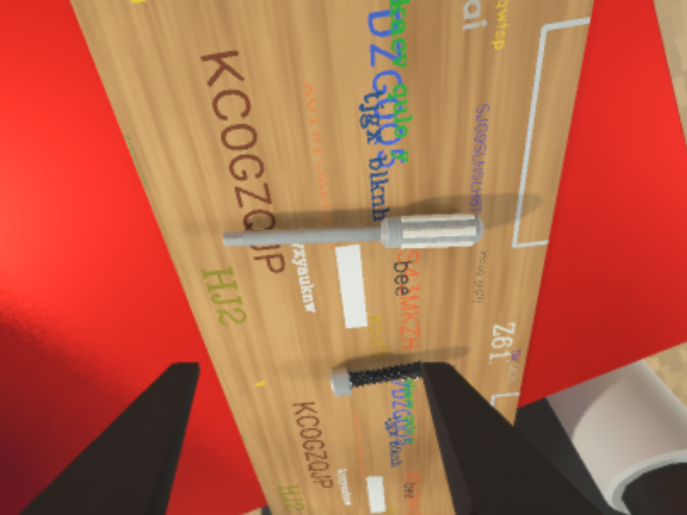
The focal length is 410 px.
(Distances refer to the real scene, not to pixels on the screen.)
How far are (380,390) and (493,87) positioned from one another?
195mm

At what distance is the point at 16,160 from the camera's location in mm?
190

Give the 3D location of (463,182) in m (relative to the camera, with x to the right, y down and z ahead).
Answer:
(0.058, -0.036, 0.209)

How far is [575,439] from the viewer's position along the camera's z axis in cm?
36.9

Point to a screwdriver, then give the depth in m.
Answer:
[388, 233], 0.204 m

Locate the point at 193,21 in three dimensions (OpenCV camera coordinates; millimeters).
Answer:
(-61, -95, 166)

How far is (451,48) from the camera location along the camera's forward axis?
0.585 ft

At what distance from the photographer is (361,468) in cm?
33.2

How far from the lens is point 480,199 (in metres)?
0.214

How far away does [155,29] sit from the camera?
0.546ft

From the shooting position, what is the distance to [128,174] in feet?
0.648

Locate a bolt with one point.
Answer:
[368, 376]

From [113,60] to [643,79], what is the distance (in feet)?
0.743

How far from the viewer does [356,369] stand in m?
0.265
